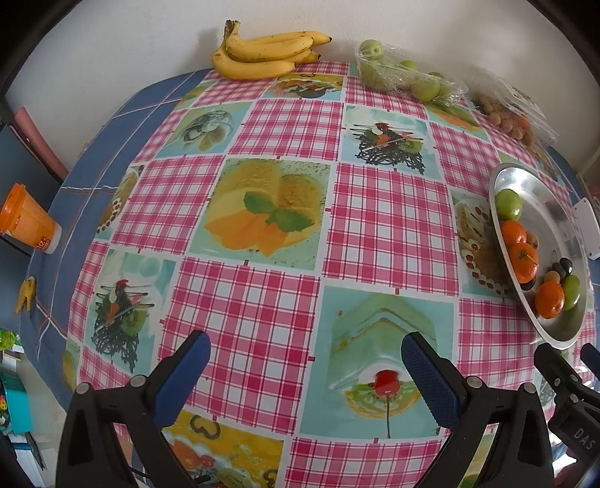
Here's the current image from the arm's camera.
the spot at pixel (325, 318) distance from the spot at pixel (480, 237) (mm)	183
closer to camera (the spot at pixel (279, 393) vs the spot at pixel (445, 206))	spot at pixel (279, 393)
true distance the spot at pixel (327, 115) to the spot at pixel (445, 206) (mm)	187
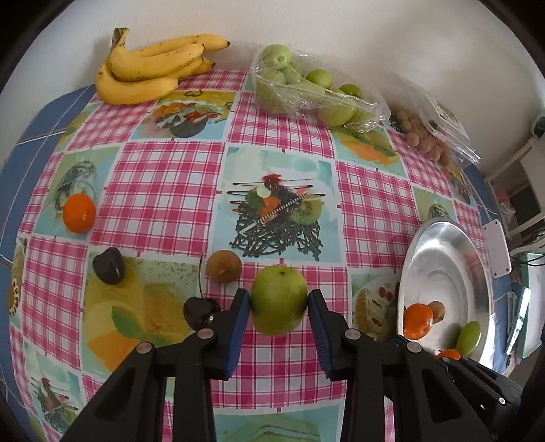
the kiwi at (224, 266) distance from the green pear-like fruit at (278, 299) (mm)	53
closer to camera (the kiwi at (224, 266) vs the spot at pixel (263, 203))	kiwi at (224, 266)
true distance the spot at pixel (336, 131) to the spot at pixel (202, 354) (mm)	289
